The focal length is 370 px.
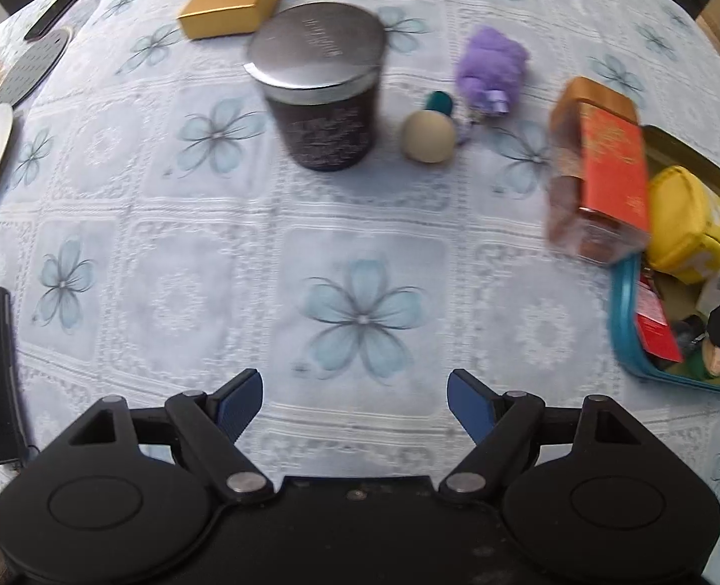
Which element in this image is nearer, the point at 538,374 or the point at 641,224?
the point at 641,224

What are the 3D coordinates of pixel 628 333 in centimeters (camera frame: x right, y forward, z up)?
(17.7, 20.0, -2.8)

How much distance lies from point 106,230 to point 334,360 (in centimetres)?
21.2

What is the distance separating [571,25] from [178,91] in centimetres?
42.9

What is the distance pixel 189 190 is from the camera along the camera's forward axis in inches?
10.08

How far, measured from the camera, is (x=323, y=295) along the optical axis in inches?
9.38

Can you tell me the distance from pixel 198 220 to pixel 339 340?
134 millimetres

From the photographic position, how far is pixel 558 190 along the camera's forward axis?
0.218 m

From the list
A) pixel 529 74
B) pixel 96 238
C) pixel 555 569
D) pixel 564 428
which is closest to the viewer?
pixel 555 569

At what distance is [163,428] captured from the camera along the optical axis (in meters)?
0.087

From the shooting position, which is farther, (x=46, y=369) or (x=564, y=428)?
(x=46, y=369)

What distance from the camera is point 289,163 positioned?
0.845 ft

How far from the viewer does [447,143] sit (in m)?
0.229

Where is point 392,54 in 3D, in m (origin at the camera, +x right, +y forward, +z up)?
(0.029, 0.280, 0.208)

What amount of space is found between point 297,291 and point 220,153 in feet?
0.420

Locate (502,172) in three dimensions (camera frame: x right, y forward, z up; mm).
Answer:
(106, 254, 89)

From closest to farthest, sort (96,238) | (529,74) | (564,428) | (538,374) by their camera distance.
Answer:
(564,428)
(538,374)
(96,238)
(529,74)

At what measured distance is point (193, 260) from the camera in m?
0.245

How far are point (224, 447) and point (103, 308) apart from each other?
0.237 metres

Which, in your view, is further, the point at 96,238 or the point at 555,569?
the point at 96,238

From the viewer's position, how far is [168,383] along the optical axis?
22.7 cm

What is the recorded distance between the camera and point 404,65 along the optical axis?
10.89 inches

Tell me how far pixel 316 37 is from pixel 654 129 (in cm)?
28.1
